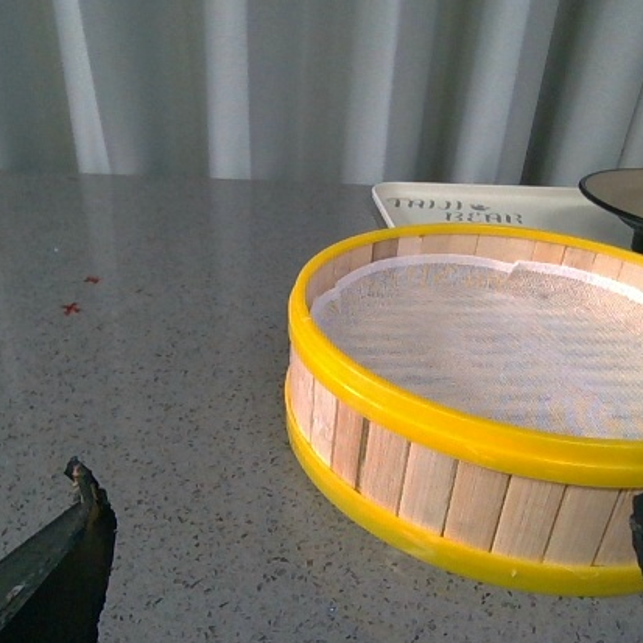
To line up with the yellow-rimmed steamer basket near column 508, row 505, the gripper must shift right.
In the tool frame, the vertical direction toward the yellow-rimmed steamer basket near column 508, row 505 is down.
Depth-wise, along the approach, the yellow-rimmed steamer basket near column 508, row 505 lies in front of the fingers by 8.2 centimeters.
